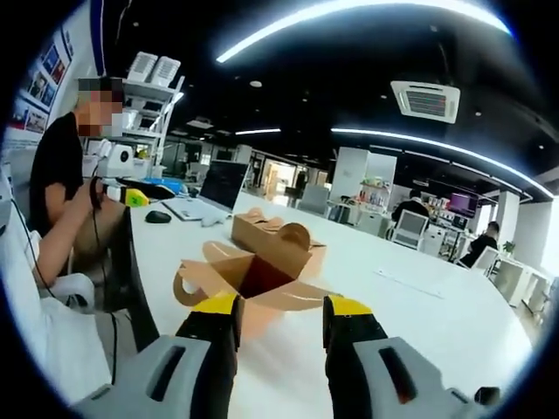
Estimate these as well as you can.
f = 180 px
Question: Tell me how far into the scene pixel (258, 289) sits, measured from the camera.
Answer: 0.31 m

Question: How far away does pixel (388, 193) sit from the point where this was shot?
Answer: 3.58 m

Question: How far is pixel (243, 253) from where the picture was taken?
Answer: 0.32 m

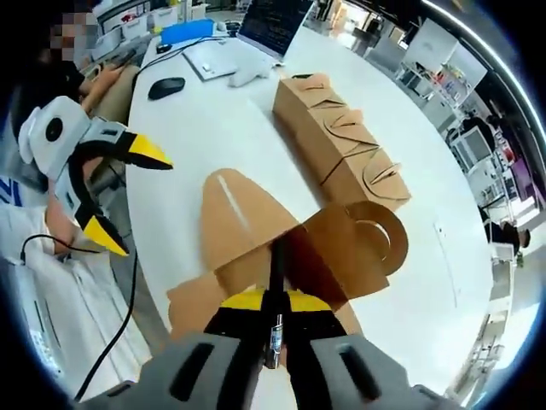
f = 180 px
Question: Tell me how far into the scene pixel (157, 284) sits, measured from the camera.
Answer: 0.19 m

Question: How far away does pixel (215, 296) sit from the point where this was shot?
Answer: 0.13 m

Question: How far is pixel (246, 190) from where the picture was taken?
Answer: 0.18 m

